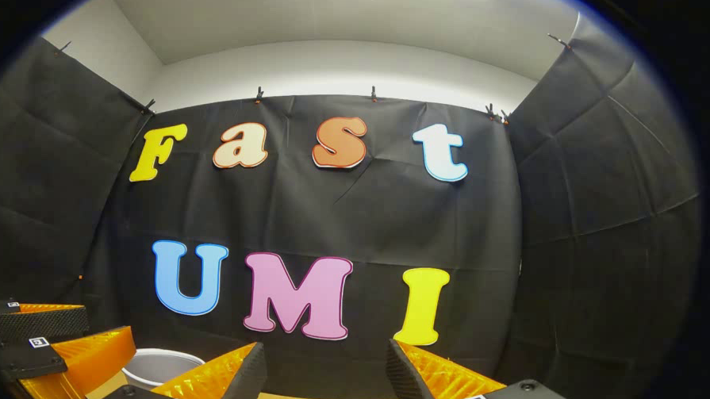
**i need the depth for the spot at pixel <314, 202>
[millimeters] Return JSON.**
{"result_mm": 868}

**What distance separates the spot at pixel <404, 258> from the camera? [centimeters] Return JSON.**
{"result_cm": 82}

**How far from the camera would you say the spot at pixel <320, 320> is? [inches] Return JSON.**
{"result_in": 29}

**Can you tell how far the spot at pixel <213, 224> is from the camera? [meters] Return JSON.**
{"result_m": 0.84}

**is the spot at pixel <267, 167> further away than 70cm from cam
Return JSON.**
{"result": true}

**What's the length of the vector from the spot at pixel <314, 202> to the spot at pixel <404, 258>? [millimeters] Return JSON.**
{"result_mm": 360}

